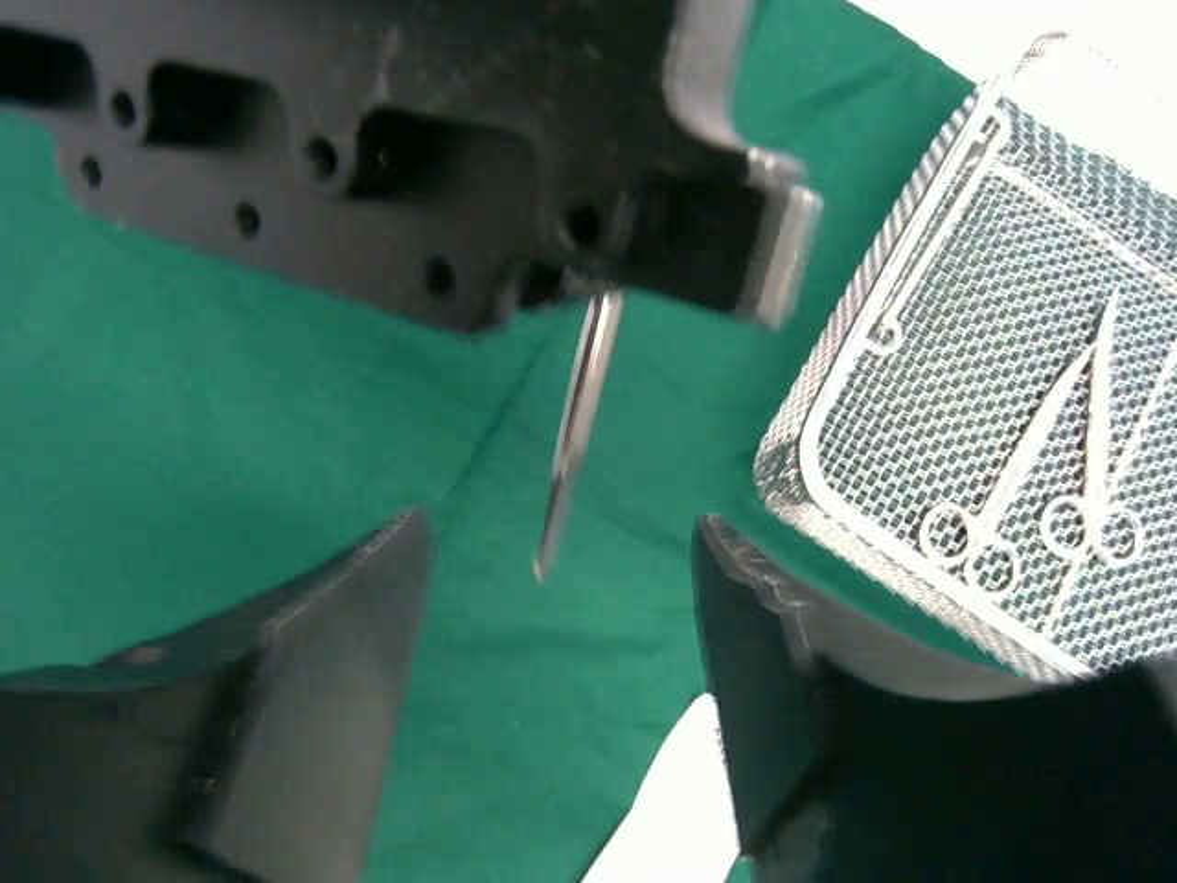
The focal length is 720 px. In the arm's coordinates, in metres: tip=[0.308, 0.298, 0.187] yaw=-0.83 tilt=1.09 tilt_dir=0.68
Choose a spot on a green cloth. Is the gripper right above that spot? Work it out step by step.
Green cloth: at (214, 422)
Where the gripper would land: (531, 565)
Offset right in the picture: about -0.136 m
Offset up in the picture: about 0.058 m
Picture right, in the arm's axes = (cos(yaw), sin(yaw)) = (cos(-0.83), sin(-0.83)) = (0.675, -0.738)
Picture up, in the arm's axes = (-sin(yaw), cos(yaw)) = (0.738, 0.675)
Move = offset right * picture right + offset up * picture up = -0.136 * (0.675, -0.738) + 0.058 * (0.738, 0.675) = (-0.049, 0.140) m
Target = tip + move = (0.308, 0.298) + (-0.049, 0.140) = (0.259, 0.438) m
Distance to move = sqrt((-0.049)^2 + 0.140^2) = 0.148 m
Lined up (within 0.02 m)? 0.148 >= 0.02, so no
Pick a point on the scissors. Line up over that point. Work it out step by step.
Scissors: at (1093, 514)
Where the gripper would land: (531, 565)
Offset right in the picture: about 0.270 m
Offset up in the picture: about 0.028 m
Picture right, in the arm's axes = (cos(yaw), sin(yaw)) = (cos(-0.83), sin(-0.83)) = (0.675, -0.738)
Picture up, in the arm's axes = (-sin(yaw), cos(yaw)) = (0.738, 0.675)
Move = offset right * picture right + offset up * picture up = 0.270 * (0.675, -0.738) + 0.028 * (0.738, 0.675) = (0.203, -0.180) m
Target = tip + move = (0.308, 0.298) + (0.203, -0.180) = (0.511, 0.118) m
Distance to move = sqrt(0.203^2 + (-0.180)^2) = 0.271 m
Already lined up (within 0.02 m)? 0.271 >= 0.02, so no
